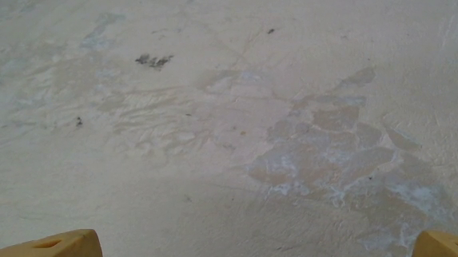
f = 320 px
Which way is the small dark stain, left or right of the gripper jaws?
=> left
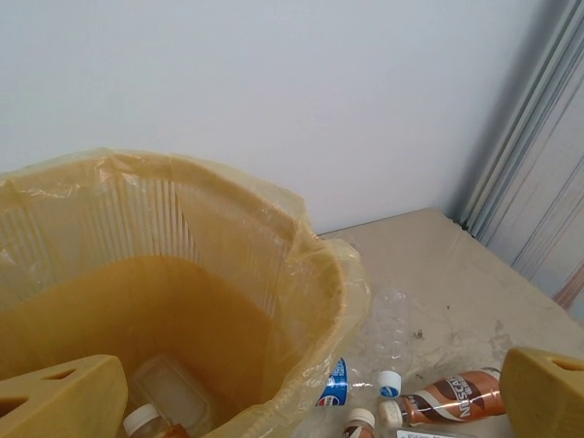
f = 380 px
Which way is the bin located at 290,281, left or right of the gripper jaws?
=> left
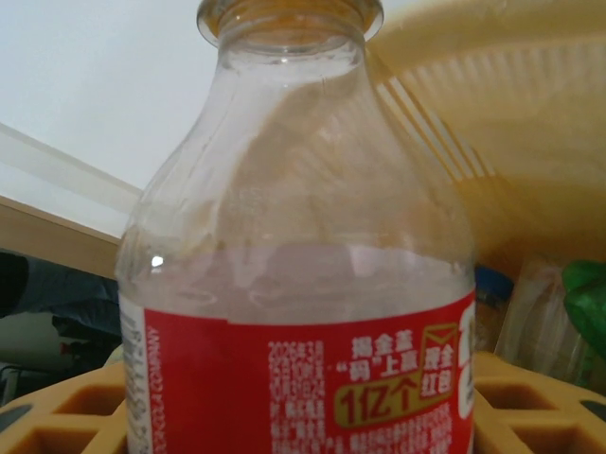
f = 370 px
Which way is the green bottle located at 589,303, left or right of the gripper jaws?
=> right
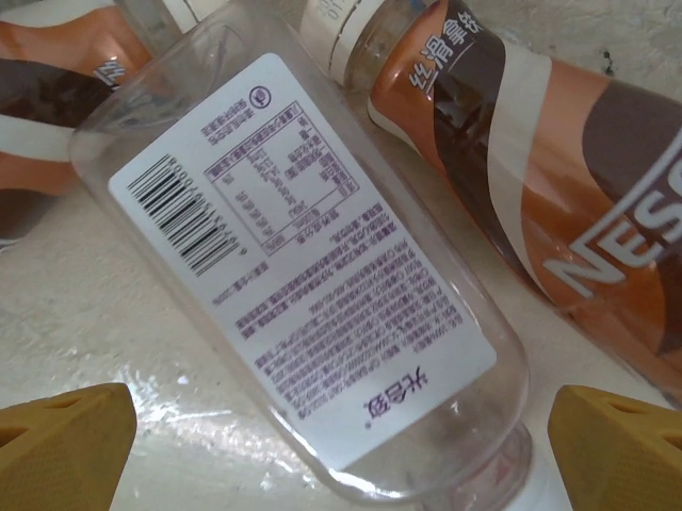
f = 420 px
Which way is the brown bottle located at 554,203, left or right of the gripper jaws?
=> right
